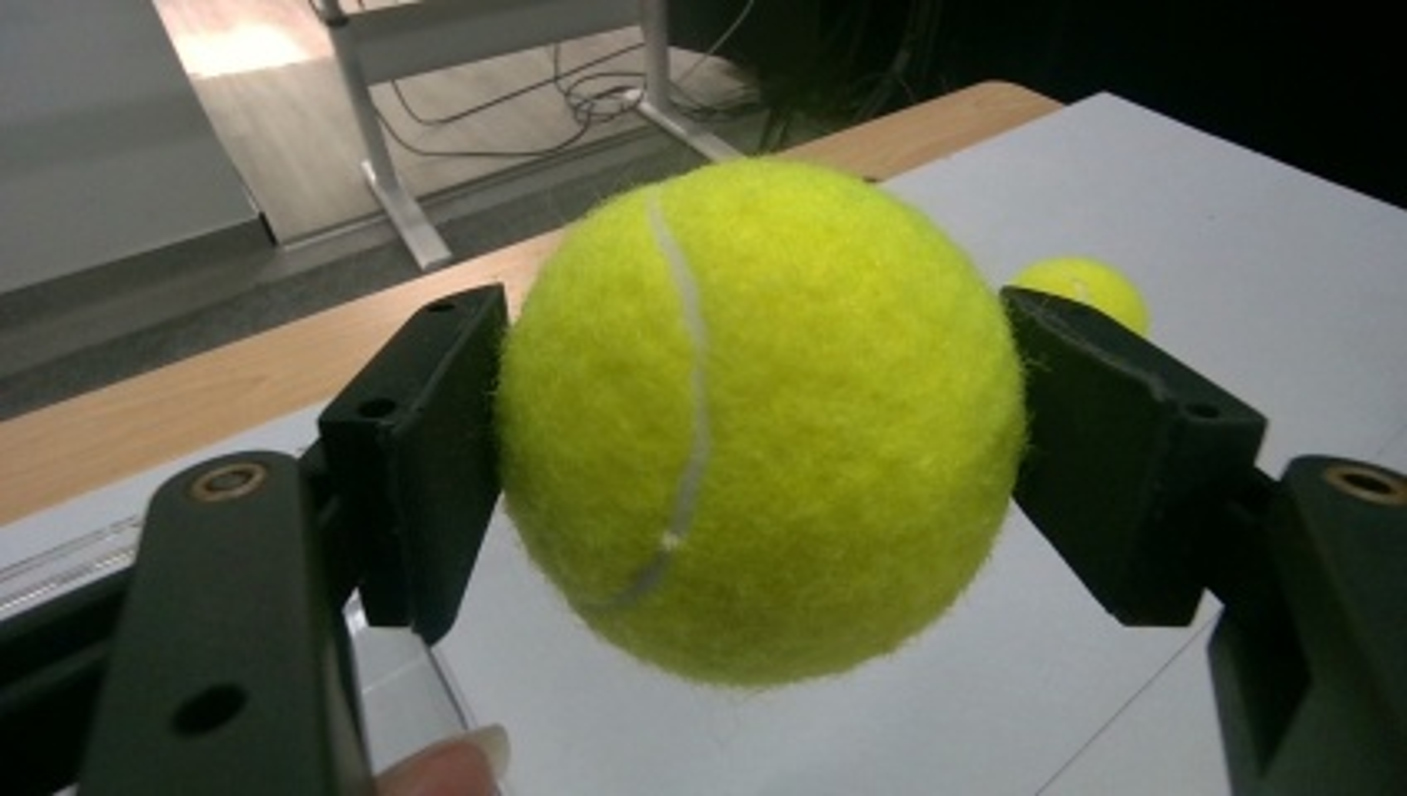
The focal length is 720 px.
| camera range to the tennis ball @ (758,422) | 0.078 meters. |
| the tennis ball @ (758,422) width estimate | 0.069 meters. |
